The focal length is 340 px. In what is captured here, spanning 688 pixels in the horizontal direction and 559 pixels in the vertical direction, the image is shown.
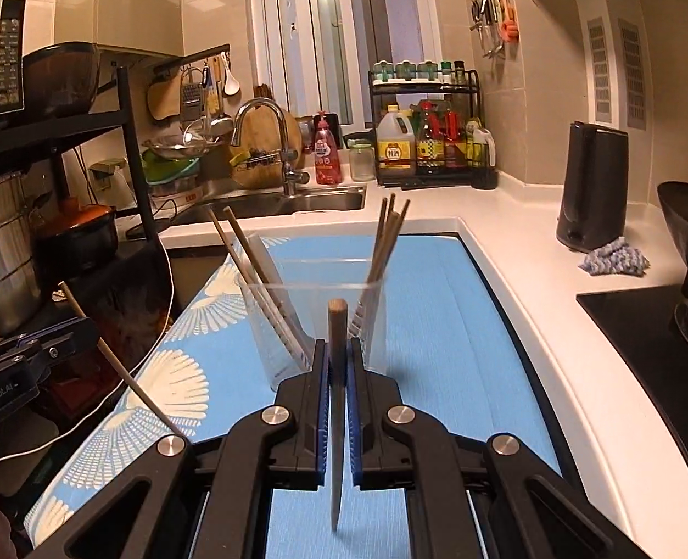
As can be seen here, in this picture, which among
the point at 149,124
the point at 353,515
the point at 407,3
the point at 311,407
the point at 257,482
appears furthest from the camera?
the point at 149,124

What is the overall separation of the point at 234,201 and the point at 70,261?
0.733 metres

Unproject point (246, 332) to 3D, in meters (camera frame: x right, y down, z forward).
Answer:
(-0.152, 0.083, 0.506)

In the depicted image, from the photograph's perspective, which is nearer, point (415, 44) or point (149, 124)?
point (415, 44)

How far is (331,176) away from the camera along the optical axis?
1.226 meters

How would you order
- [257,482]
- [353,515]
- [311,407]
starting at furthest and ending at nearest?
1. [353,515]
2. [311,407]
3. [257,482]

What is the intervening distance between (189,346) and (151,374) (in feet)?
0.249

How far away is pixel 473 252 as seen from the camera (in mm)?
635

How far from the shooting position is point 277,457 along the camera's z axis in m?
0.070

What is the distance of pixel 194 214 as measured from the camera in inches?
46.57

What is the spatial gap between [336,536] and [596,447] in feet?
0.761

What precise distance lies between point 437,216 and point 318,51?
37.61 inches

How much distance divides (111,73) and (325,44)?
90.8cm

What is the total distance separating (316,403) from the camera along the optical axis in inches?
3.40

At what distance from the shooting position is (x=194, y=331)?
0.506m

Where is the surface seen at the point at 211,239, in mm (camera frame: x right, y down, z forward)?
(-351, -106, 842)

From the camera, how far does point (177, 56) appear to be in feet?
3.474

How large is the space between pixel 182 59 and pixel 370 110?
0.862m

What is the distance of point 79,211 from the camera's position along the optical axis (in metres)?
0.631

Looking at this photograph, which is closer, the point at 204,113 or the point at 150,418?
the point at 150,418

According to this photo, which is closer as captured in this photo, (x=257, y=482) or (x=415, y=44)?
(x=257, y=482)

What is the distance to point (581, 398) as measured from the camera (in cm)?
25.1

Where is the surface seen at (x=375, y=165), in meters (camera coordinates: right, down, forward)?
(0.116, -0.419, 1.184)
